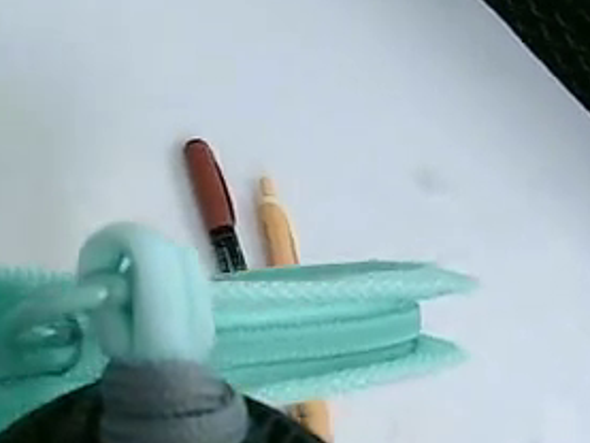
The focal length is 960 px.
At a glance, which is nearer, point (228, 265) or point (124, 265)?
point (124, 265)

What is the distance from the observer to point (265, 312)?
0.166m

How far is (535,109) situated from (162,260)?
1.294 feet

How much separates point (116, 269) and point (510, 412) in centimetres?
31.9

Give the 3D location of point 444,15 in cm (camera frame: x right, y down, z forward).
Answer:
(7.4, -10.3, 50.1)

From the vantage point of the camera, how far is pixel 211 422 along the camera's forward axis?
0.395 ft

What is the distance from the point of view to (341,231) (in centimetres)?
43.0

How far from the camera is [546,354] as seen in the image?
1.437 ft

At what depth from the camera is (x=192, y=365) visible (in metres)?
0.125

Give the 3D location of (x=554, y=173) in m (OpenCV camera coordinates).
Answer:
(0.126, -0.023, 0.482)

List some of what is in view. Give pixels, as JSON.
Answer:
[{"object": "teal pull ring", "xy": [137, 284]}]

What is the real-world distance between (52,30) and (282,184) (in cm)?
12.2

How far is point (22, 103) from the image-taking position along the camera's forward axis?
0.404m

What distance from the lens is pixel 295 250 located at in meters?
0.416

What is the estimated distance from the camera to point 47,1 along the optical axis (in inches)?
16.95

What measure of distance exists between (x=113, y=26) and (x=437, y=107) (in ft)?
0.523

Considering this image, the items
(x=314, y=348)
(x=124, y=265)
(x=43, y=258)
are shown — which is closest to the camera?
(x=124, y=265)

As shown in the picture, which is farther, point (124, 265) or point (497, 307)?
point (497, 307)
